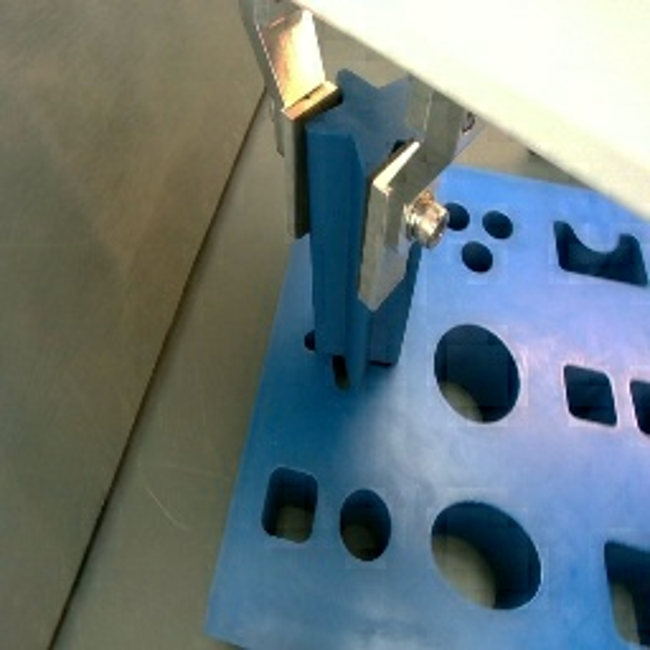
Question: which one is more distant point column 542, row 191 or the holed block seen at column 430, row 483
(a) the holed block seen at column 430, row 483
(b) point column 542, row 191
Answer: b

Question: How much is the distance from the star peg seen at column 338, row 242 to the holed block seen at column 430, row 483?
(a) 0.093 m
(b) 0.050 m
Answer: a

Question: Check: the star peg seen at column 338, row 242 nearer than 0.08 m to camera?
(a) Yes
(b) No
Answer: b

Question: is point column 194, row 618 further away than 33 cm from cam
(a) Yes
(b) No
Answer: b

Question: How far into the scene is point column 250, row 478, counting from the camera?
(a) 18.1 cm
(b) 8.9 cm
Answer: a

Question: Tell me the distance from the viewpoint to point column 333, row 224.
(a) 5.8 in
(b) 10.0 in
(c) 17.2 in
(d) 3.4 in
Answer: a

